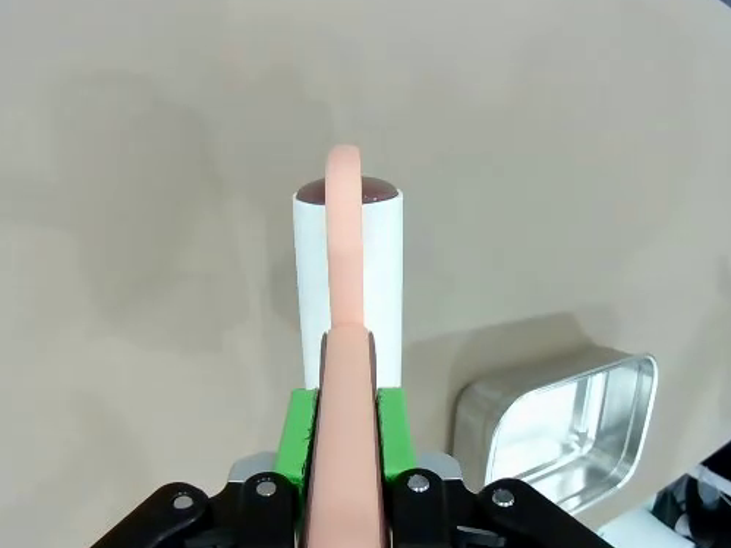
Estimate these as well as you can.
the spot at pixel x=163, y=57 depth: 24.2cm
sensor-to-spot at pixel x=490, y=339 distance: 37.0cm
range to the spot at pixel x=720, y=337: 55.6cm
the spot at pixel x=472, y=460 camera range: 34.2cm
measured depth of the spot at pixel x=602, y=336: 43.3cm
